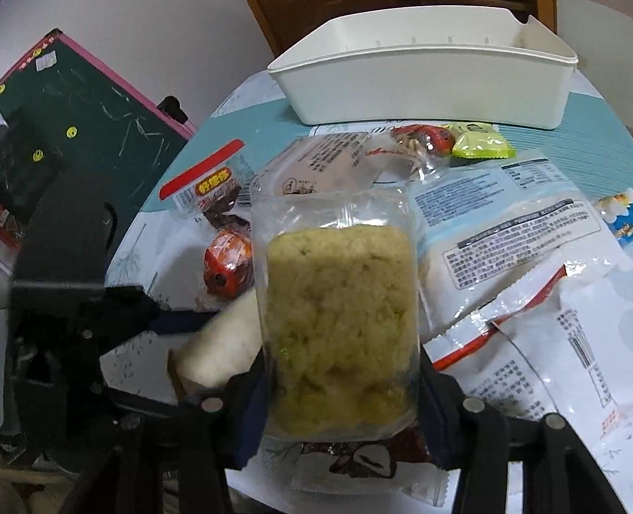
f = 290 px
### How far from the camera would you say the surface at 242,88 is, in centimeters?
around 53.4 centimeters

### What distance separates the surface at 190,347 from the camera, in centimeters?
around 18.4 centimeters

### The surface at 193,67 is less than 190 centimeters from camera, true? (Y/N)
Y

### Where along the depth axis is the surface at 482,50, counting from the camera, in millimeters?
around 164 millimeters

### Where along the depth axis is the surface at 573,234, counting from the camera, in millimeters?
around 116 millimeters

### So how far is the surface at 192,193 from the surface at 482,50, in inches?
around 10.3 inches

